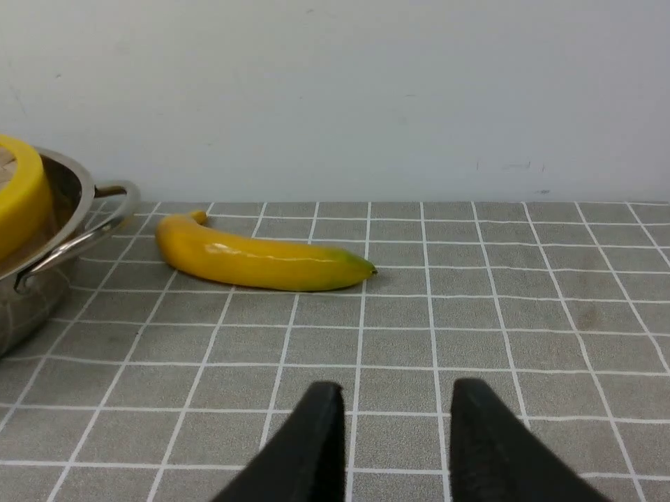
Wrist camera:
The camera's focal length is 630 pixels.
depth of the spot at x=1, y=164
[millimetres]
Around 437 mm.
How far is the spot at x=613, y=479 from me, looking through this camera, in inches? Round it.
That's 12 in.
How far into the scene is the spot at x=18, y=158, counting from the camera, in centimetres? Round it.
About 45 cm.
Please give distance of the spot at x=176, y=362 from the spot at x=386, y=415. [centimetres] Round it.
About 14 cm, straight-line.
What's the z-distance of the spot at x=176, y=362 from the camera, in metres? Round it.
Around 0.41 m.
